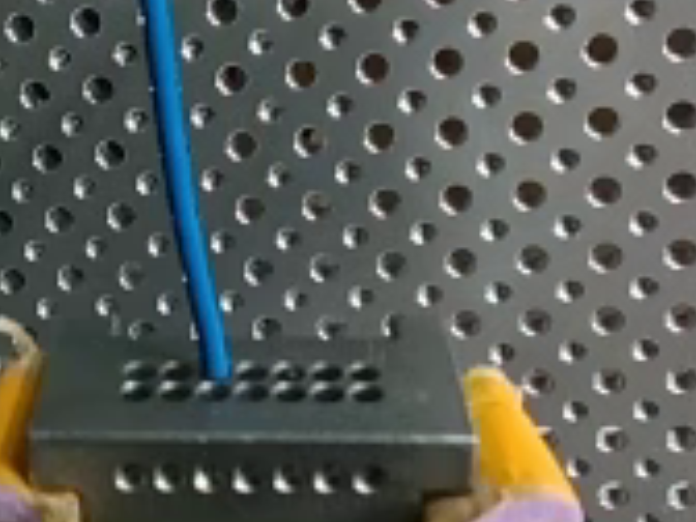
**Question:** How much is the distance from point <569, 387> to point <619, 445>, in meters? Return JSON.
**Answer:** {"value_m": 0.026}

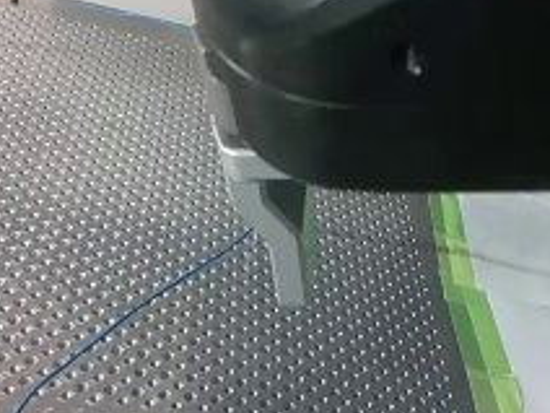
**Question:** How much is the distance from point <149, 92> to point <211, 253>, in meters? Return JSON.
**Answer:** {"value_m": 0.282}

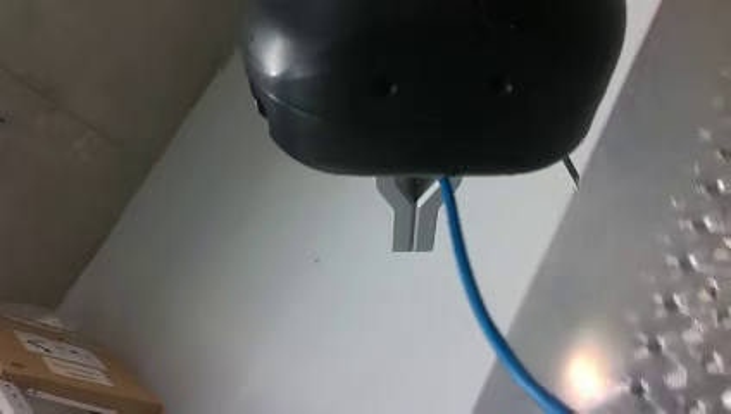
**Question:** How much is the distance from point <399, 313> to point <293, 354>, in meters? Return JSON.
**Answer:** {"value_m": 0.290}

